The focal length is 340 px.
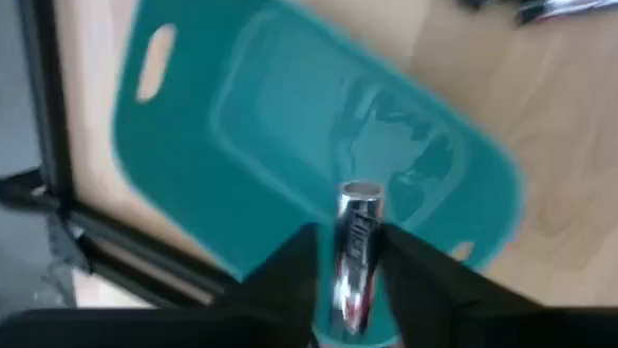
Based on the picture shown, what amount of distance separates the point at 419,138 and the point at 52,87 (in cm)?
32.9

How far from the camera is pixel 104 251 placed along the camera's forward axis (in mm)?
371

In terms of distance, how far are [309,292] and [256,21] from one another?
0.20 m

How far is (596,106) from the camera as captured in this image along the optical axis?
17.6 cm

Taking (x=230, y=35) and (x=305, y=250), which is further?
(x=230, y=35)

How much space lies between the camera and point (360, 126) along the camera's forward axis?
0.745ft

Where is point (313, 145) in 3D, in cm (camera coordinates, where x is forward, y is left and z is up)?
(24.5, -0.3, 2.0)

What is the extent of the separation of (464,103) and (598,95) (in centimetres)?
6.6

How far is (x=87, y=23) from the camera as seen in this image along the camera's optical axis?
0.963ft

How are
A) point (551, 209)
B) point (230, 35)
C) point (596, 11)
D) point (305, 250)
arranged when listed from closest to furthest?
point (305, 250) < point (596, 11) < point (551, 209) < point (230, 35)

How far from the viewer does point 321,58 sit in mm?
223

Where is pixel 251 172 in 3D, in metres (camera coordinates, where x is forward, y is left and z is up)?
(0.271, 0.045, 0.001)

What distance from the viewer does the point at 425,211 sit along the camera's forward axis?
0.23m

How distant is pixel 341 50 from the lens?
0.711ft

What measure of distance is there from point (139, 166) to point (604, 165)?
0.900 feet

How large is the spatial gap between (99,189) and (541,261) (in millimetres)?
398

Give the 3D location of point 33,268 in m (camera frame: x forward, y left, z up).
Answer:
(2.380, 1.899, -0.649)

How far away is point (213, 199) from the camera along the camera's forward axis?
9.65 inches

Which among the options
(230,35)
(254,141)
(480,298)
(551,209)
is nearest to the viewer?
(480,298)

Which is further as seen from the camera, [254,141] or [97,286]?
[97,286]

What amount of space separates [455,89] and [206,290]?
10.58 inches

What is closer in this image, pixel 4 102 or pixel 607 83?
pixel 607 83

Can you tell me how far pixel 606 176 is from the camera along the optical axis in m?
0.18
